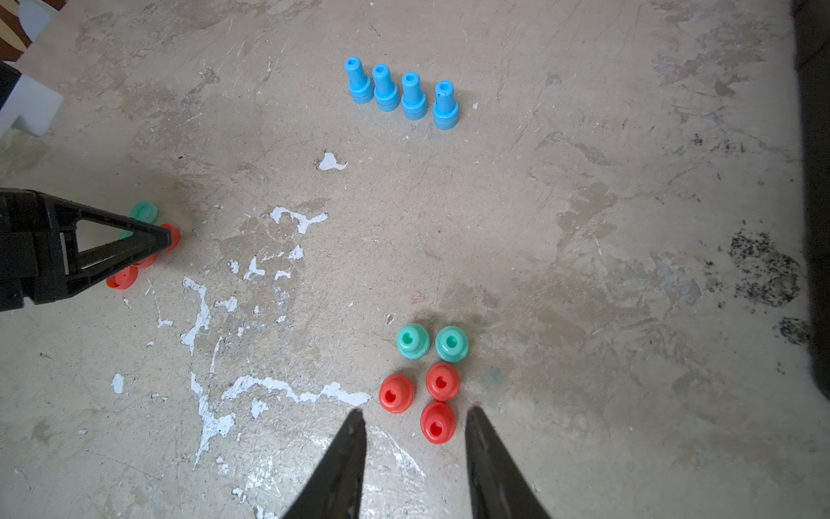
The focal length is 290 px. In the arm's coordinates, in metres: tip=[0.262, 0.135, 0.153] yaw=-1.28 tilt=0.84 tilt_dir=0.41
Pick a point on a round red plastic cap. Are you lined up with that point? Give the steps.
Round red plastic cap: pixel (396, 388)
Spot straight below the gripper: (435, 401)
Error right in the image: about -0.027 m
Error up in the image: about 0.008 m
Image right, in the arm's axes = (cos(yaw), sin(yaw)) = (cos(-1.28), sin(-1.28)) = (0.287, -0.958)
Image up, in the arm's axes = (-sin(yaw), cos(yaw)) = (0.958, 0.287)
Move = error right * image right + error up * image up = -0.027 * (0.287, -0.958) + 0.008 * (0.958, 0.287) = (0.000, 0.028) m
Goal = tip + move = (0.262, 0.135) + (0.000, 0.028) = (0.262, 0.163) m
Length of the move = sqrt(0.000^2 + 0.028^2) = 0.028 m
Lined up (within 0.02 m)? 0.028 >= 0.02, so no
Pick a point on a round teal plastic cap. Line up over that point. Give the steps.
Round teal plastic cap: pixel (451, 341)
Spot straight below the gripper: (435, 401)
Error right in the image: about 0.011 m
Error up in the image: about 0.037 m
Image right, in the arm's axes = (cos(yaw), sin(yaw)) = (cos(-1.28), sin(-1.28)) = (0.287, -0.958)
Image up, in the arm's axes = (-sin(yaw), cos(yaw)) = (0.958, 0.287)
Move = error right * image right + error up * image up = 0.011 * (0.287, -0.958) + 0.037 * (0.958, 0.287) = (0.039, 0.000) m
Goal = tip + move = (0.262, 0.135) + (0.039, 0.000) = (0.301, 0.135) m
Length of the move = sqrt(0.039^2 + 0.000^2) = 0.039 m
Lined up before the move (within 0.02 m)? 0.039 >= 0.02, so no
